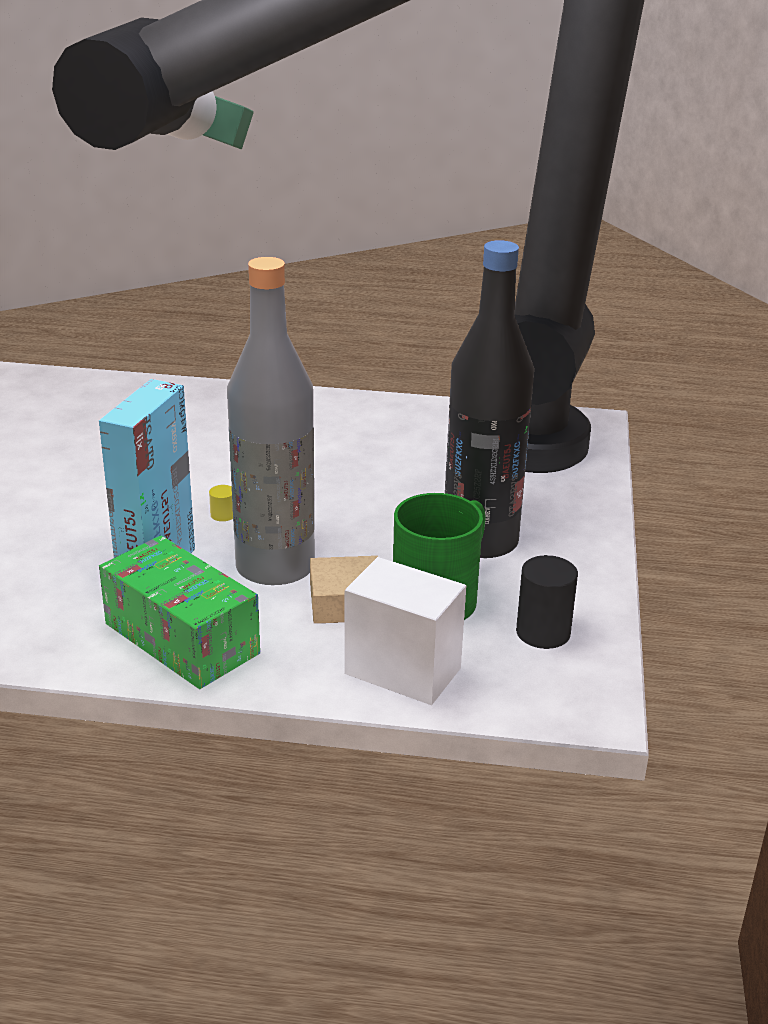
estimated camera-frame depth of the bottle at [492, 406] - 1.15 metres.
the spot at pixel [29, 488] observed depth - 1.33 metres.
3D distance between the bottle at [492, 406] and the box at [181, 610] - 0.33 metres.
